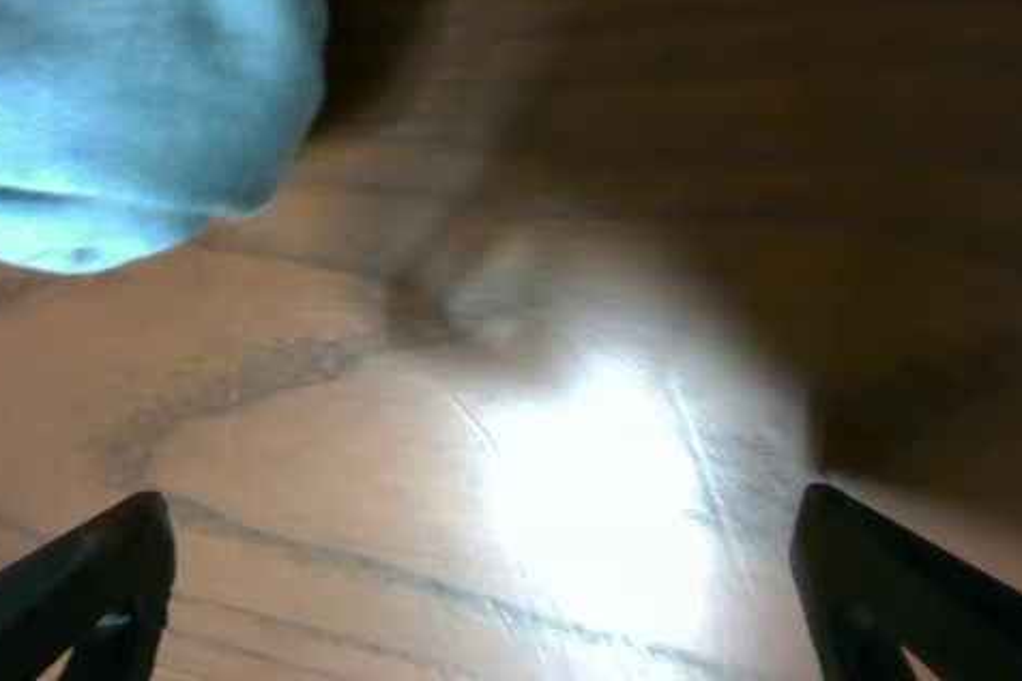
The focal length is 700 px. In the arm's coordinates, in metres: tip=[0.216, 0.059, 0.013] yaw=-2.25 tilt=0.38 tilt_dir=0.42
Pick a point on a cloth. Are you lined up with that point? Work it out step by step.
Cloth: at (26, 147)
Going straight down, the gripper lands at: (532, 454)
Gap right in the picture ≈ -0.054 m
Gap up in the picture ≈ 0.053 m
Picture right, in the arm's axes = (cos(yaw), sin(yaw)) = (cos(-2.25), sin(-2.25)) = (-0.628, -0.778)
Picture up, in the arm's axes = (-sin(yaw), cos(yaw)) = (0.778, -0.628)
Move = gap right × picture right + gap up × picture up = -0.054 × (-0.628, -0.778) + 0.053 × (0.778, -0.628) = (0.075, 0.009) m
Goal = tip + move = (0.216, 0.059) + (0.075, 0.009) = (0.291, 0.068) m
Distance to move = √(0.075² + 0.009²) = 0.076 m
Lined up (within 0.02 m)? 0.076 ≥ 0.02, so no
